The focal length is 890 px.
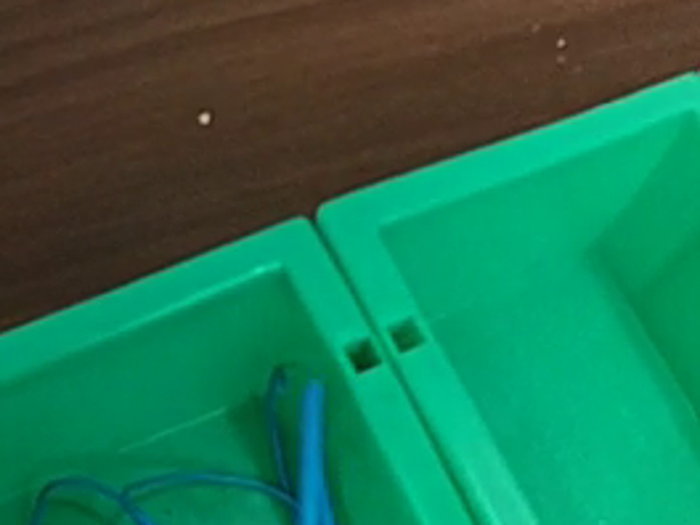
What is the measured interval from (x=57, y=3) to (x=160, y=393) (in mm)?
179

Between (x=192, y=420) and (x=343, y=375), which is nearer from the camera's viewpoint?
(x=343, y=375)

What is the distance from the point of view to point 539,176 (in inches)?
8.47

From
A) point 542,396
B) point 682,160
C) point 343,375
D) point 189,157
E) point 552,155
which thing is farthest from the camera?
point 189,157

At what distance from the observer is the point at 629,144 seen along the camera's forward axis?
227 mm

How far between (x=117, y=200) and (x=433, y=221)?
122 mm

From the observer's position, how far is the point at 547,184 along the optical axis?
0.22 m

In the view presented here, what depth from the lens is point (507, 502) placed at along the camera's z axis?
17.0cm

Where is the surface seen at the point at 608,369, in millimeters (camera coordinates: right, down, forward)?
(82, 33, 272)

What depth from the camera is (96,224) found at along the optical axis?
0.28 meters

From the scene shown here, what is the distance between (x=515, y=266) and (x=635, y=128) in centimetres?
6.0

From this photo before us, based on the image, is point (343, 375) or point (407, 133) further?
point (407, 133)

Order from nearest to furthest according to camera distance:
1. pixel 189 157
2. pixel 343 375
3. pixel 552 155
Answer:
pixel 343 375, pixel 552 155, pixel 189 157

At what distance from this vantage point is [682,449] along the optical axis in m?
0.26

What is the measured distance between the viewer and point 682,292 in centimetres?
25.8

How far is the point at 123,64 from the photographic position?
1.011 feet

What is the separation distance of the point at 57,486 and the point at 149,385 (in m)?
0.05

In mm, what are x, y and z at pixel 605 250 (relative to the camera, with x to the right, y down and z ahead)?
(84, -4, 287)

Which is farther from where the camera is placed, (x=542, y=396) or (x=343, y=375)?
(x=542, y=396)

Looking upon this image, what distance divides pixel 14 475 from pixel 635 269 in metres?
0.20

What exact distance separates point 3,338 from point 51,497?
0.08m

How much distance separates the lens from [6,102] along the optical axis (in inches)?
11.62

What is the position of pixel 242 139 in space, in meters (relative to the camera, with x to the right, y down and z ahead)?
(-0.036, -0.042, 0.299)
